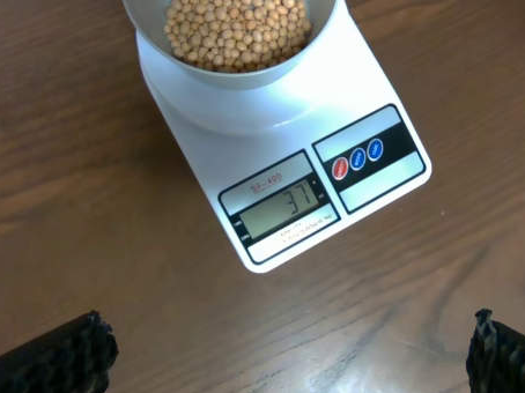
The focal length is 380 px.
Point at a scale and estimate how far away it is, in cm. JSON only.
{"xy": [303, 149], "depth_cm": 25.9}
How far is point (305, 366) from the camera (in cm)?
26.2
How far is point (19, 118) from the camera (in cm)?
26.6
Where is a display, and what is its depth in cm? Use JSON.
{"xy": [295, 200], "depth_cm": 25.7}
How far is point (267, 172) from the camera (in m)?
0.25
